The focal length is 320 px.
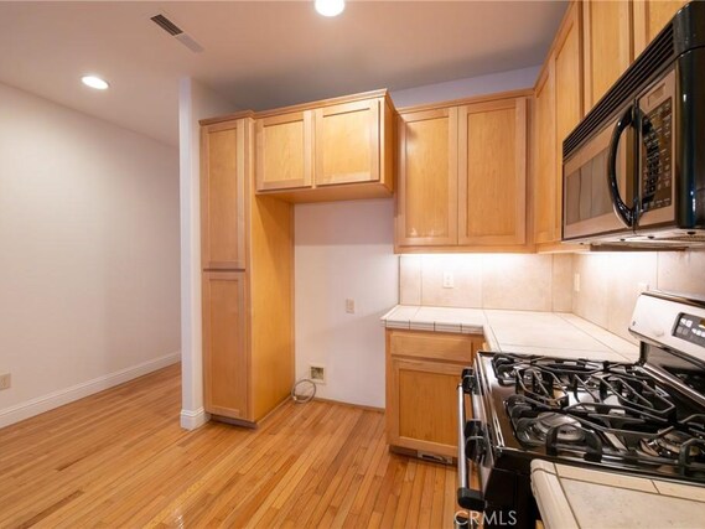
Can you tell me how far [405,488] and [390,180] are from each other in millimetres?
1848

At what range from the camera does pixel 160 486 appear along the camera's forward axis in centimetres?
174

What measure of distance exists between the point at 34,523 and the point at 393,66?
327cm

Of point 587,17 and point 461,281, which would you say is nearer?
point 587,17

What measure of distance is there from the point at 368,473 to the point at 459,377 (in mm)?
773

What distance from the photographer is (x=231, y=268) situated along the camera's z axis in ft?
7.65

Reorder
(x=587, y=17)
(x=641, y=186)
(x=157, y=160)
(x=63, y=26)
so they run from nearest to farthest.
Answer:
(x=641, y=186)
(x=587, y=17)
(x=63, y=26)
(x=157, y=160)

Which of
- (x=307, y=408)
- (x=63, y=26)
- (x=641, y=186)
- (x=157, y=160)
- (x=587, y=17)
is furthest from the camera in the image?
(x=157, y=160)

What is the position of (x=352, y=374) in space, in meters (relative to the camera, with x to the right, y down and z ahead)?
(-0.01, 0.92, 2.71)

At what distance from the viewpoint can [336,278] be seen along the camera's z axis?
2732 millimetres

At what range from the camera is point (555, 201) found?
1.60 m

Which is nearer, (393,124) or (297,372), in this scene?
(393,124)

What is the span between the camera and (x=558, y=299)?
87.4 inches

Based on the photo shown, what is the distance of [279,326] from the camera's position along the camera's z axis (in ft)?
8.67

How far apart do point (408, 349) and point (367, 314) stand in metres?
0.71

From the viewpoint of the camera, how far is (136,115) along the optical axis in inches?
116

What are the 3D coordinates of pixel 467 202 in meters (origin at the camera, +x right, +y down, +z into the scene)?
(0.73, -0.40, 2.12)

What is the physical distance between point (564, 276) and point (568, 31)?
139 cm

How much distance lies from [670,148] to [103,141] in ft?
13.0

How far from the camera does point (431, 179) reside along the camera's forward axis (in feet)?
7.18

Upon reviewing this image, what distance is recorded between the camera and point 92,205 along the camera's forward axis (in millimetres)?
2922

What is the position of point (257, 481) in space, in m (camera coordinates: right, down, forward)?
(-0.55, 1.23, 1.81)
